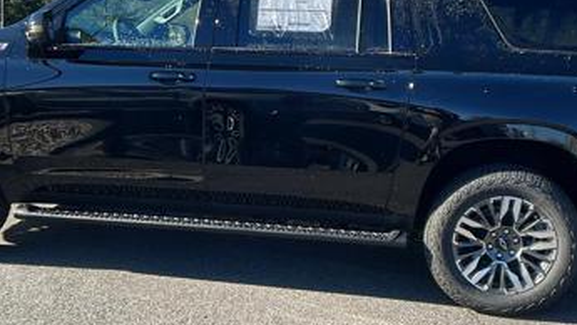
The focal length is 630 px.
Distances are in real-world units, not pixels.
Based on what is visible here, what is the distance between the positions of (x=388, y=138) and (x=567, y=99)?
1.02m

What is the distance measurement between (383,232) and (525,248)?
0.84 meters

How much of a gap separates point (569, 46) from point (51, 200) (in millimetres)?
3399

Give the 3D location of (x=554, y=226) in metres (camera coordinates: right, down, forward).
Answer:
(1.55, 0.37, 3.63)

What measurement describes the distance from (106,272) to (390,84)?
2.20 m

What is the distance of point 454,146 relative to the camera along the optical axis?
364 cm

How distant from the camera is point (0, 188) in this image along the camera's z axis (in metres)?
4.20

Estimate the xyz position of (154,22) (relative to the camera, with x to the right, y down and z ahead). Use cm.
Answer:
(-85, -89, 399)

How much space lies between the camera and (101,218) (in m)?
4.02

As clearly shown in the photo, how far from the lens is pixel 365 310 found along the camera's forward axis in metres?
3.72

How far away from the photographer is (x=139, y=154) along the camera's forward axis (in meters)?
3.93

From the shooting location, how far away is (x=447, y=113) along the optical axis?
360cm

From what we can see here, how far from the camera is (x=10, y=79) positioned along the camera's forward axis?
4.02 metres

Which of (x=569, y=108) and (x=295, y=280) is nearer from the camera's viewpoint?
(x=569, y=108)

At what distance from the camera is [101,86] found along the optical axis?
3897 millimetres

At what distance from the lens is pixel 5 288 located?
3801 mm

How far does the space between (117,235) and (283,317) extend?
1.88 m

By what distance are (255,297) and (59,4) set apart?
2.25m

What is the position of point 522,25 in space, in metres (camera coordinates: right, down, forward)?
(1.37, -0.80, 3.64)
